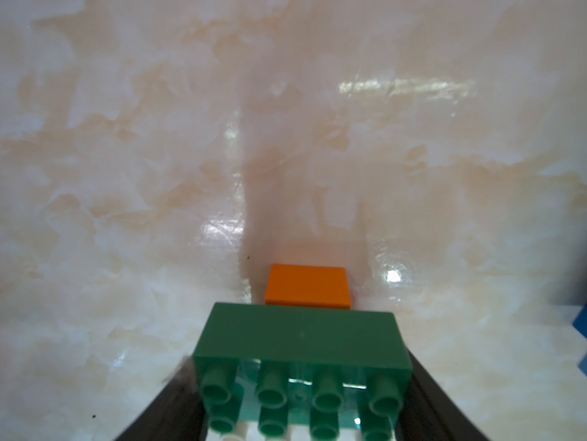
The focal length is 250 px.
Prompt: Give the depth of point (258, 249) relative to the camera. In mm, please. No need to be exact.
Response: 97 mm.

Prompt: Seen from the camera, which is farther off, point (208, 64) or point (135, 379)?
Response: Point (135, 379).

Prompt: What depth would a depth sensor at the camera report for point (485, 92) (mm)? No need to be exact.
Response: 71 mm.

Prompt: Estimate how far from the lens point (21, 90) is. In mm, please. No need to be exact.
Response: 76 mm.

